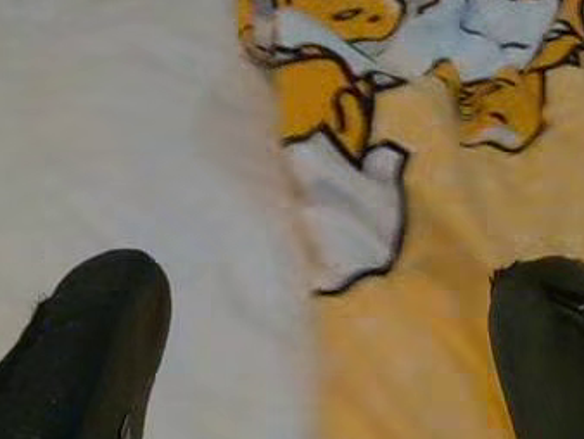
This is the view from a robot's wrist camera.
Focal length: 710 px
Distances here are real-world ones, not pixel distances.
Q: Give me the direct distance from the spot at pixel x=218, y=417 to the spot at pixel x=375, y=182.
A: The spot at pixel x=375, y=182 lies at a distance from the spot at pixel x=218, y=417 of about 0.151 m.
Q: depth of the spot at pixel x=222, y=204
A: The estimated depth of the spot at pixel x=222, y=204 from the camera is 0.433 m.
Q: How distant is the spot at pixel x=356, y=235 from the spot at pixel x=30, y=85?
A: The straight-line distance between the spot at pixel x=30, y=85 and the spot at pixel x=356, y=235 is 0.309 m.
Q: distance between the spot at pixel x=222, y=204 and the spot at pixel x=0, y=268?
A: The straight-line distance between the spot at pixel x=222, y=204 and the spot at pixel x=0, y=268 is 0.133 m.
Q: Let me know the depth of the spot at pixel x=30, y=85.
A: The estimated depth of the spot at pixel x=30, y=85 from the camera is 0.546 m.
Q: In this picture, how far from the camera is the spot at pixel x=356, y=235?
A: The spot at pixel x=356, y=235 has a depth from the camera of 0.388 m.
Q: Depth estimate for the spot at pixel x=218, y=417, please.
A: Seen from the camera, the spot at pixel x=218, y=417 lies at a depth of 0.321 m.
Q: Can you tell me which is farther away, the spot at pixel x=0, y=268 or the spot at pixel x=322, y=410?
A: In terms of distance to the camera, between the spot at pixel x=0, y=268 and the spot at pixel x=322, y=410 the larger belongs to the spot at pixel x=0, y=268.
